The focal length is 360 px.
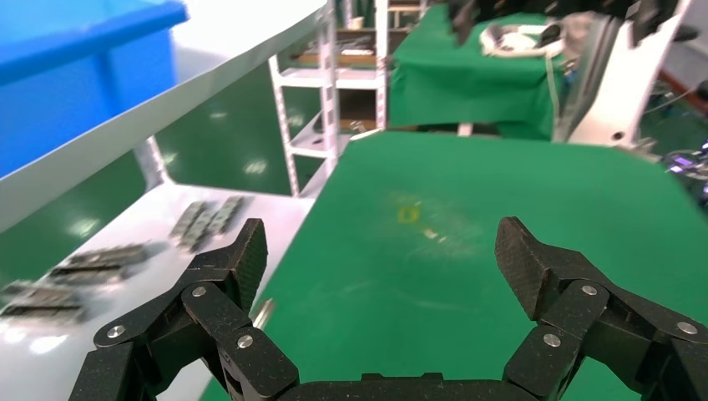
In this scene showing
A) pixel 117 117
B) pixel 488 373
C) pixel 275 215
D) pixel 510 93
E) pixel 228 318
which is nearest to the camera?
pixel 228 318

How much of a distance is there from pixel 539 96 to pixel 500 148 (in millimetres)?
657

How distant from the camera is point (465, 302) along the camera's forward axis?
430 millimetres

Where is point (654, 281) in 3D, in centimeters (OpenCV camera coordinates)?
(37.1, 9.5, 44.6)

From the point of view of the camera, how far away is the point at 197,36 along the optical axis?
1.413 feet

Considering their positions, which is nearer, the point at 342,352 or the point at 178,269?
the point at 342,352

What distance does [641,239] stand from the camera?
50.3 centimetres

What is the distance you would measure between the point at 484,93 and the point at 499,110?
89 millimetres

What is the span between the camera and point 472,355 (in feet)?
1.24

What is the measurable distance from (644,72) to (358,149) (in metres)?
1.50

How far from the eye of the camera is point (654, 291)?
43.4 cm

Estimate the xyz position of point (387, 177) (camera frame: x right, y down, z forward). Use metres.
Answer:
(0.058, -0.048, 0.638)

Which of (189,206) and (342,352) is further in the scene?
(189,206)

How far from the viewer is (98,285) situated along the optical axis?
1.886 feet

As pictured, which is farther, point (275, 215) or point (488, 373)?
point (275, 215)

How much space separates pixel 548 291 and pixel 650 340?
30 millimetres

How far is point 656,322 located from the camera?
9.3 centimetres

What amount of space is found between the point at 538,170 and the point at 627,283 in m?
0.25

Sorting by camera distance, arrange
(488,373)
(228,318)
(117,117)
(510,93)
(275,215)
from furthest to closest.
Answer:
(510,93), (275,215), (488,373), (117,117), (228,318)

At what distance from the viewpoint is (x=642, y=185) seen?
0.60 meters

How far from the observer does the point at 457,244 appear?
506 mm

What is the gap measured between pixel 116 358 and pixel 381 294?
1.235 feet

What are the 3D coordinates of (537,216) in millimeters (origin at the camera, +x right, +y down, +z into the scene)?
(275, 18, 546)
